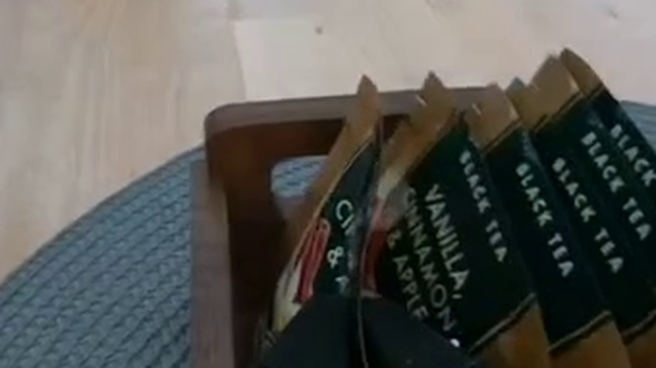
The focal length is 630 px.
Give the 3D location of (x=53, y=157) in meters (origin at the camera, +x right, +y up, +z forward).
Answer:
(-0.098, 0.010, 0.215)

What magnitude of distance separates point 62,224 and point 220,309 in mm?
100

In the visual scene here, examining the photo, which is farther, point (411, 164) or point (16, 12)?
point (16, 12)

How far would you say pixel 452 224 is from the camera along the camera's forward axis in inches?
4.55

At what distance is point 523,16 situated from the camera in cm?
29.7

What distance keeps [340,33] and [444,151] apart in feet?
0.55

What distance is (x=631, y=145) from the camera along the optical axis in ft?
0.36

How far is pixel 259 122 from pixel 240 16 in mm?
165

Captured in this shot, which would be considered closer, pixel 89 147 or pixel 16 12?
pixel 89 147

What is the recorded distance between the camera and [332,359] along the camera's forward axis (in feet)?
0.25

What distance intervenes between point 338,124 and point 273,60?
0.13 m

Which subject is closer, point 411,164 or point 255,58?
point 411,164

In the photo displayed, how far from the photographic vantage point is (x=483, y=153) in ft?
0.40

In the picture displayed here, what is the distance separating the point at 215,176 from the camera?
13.7 cm

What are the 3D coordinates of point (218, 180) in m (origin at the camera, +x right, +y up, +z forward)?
(-0.024, 0.001, 0.137)

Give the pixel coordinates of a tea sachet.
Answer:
(330,230)

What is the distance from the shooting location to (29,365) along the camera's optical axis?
0.16 meters

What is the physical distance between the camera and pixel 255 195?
141 mm
